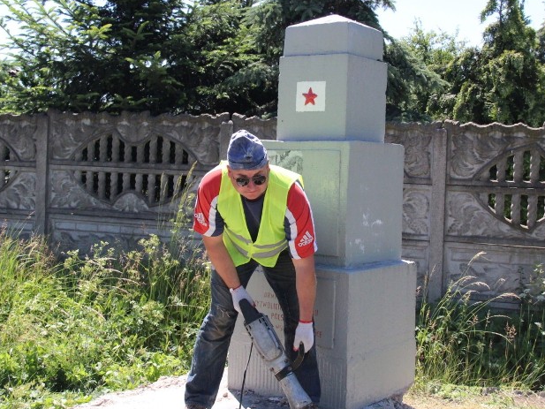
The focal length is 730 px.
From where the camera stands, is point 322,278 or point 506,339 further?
point 506,339

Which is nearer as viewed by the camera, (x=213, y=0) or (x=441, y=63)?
(x=213, y=0)

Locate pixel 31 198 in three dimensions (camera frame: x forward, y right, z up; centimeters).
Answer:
(945, -309, 8)

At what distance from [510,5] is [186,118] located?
762 centimetres

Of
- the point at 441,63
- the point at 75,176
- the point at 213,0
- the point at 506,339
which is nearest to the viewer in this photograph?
the point at 506,339

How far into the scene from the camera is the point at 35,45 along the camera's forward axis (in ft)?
32.8

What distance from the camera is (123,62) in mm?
9813

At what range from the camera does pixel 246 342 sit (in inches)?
198

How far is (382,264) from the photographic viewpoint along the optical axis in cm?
494

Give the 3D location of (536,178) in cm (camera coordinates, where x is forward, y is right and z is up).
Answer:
(725, 263, 25)

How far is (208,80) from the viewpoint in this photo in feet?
35.5

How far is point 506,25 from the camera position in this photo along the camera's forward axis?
13328mm

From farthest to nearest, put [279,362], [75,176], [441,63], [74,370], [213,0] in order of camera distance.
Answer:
[441,63], [213,0], [75,176], [74,370], [279,362]

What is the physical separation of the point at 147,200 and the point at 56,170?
141cm

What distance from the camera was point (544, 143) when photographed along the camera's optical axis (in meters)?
7.23

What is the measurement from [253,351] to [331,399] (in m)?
0.65

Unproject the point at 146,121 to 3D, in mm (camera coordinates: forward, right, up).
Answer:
(8794, -1511, 993)

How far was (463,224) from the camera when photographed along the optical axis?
24.4ft

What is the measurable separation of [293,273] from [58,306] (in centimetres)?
334

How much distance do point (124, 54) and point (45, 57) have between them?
110 centimetres

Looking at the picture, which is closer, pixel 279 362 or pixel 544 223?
pixel 279 362

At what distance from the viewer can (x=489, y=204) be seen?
776 centimetres

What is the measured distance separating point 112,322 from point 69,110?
407cm
